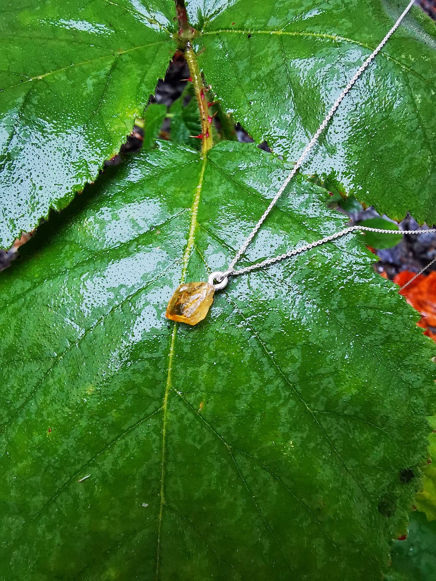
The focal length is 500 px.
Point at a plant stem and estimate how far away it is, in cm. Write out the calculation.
Pixel: (200, 99)
Edge pixels: (188, 41), (208, 150)
Apparent size = sqrt((208 - 188)^2 + (150 - 41)^2) = 111 px
Actual size: about 2.3 cm
Distance = focal length * actual size / apparent size = 500 * 2.3 / 111 = 10.4 cm
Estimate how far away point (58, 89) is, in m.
0.091
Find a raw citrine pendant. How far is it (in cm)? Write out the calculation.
Pixel: (195, 299)
Edge pixels: (167, 318), (230, 271)
Apparent size = sqrt((230 - 167)^2 + (318 - 271)^2) = 79 px
Actual size: about 1.3 cm
Distance = focal length * actual size / apparent size = 500 * 1.3 / 79 = 8.2 cm
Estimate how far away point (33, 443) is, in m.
0.085
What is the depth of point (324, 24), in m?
0.093
